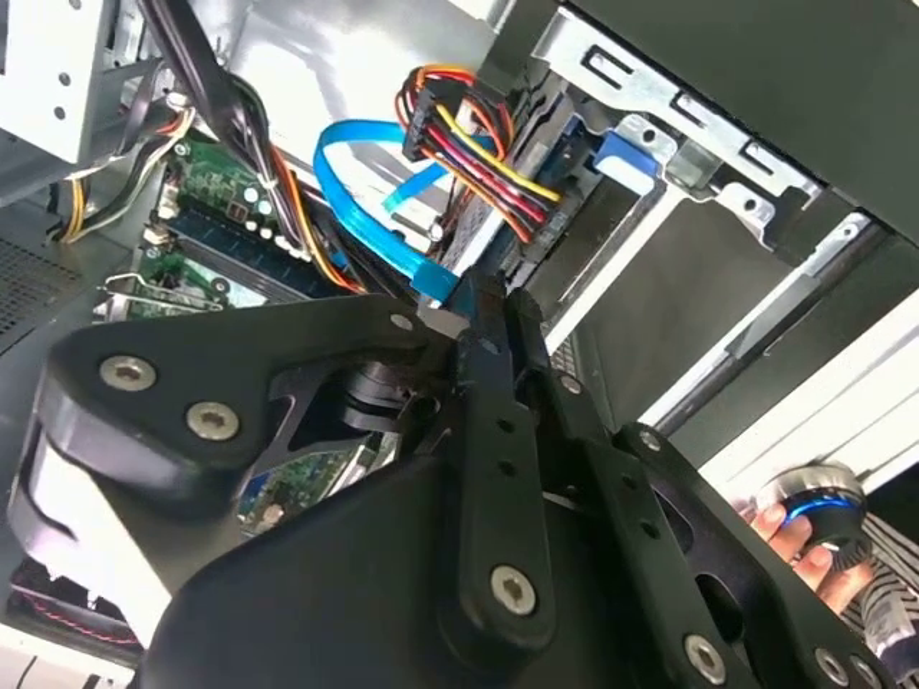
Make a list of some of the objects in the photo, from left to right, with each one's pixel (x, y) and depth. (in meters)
green motherboard: [165, 279], 0.344 m
black cable bundle: [227, 104], 0.208 m
multicolored power cable: [524, 204], 0.165 m

